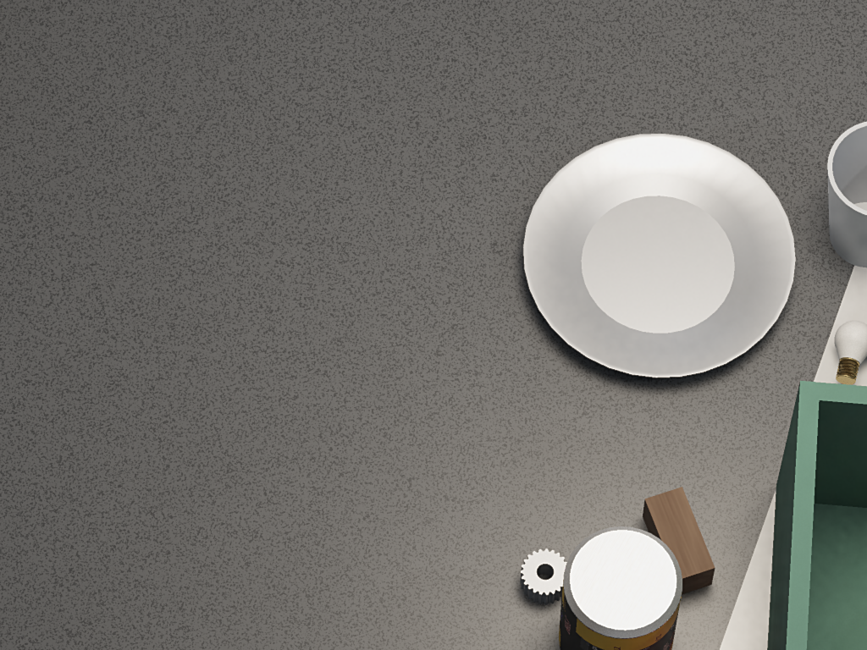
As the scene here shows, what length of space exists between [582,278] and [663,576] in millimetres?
281

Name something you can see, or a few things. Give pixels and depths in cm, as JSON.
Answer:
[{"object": "plate", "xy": [659, 255], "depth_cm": 229.5}, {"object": "bulb", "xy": [850, 349], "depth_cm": 224.3}]

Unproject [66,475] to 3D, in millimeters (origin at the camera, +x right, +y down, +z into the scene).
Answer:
(-244, 100, 2233)

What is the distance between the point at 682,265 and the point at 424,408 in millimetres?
204

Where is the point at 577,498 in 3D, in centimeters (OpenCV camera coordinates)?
(9.5, 11.5, 222.4)

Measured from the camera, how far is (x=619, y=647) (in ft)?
6.847

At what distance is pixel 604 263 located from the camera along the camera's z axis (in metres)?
2.292

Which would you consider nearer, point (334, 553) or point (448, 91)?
point (334, 553)

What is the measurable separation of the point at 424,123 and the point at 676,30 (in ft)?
0.631

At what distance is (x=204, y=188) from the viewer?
2.323 metres

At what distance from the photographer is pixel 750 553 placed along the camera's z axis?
7.240ft

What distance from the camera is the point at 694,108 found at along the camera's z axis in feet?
7.701

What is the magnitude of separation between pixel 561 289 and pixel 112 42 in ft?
1.221

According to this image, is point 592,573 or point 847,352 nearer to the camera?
point 592,573

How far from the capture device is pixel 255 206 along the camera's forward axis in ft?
7.601

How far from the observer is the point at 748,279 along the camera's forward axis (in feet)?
7.485

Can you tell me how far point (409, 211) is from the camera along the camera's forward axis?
231.5cm
